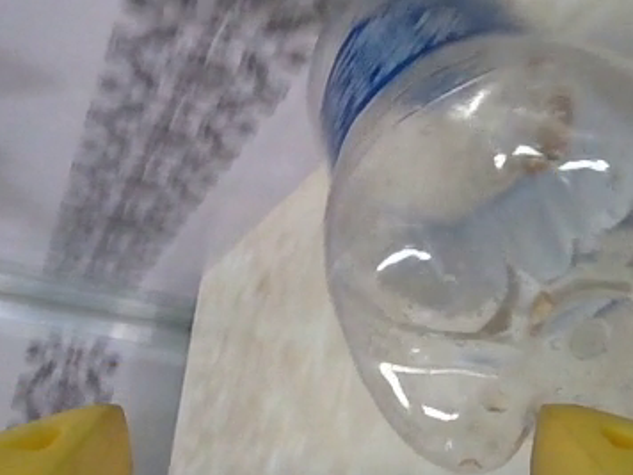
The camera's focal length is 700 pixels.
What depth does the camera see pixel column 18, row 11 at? That's 24.6 centimetres.
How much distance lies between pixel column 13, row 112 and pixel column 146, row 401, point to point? Around 31.3 centimetres, point to point.
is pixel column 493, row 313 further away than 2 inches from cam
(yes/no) yes
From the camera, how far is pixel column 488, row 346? That's 10.4 centimetres.
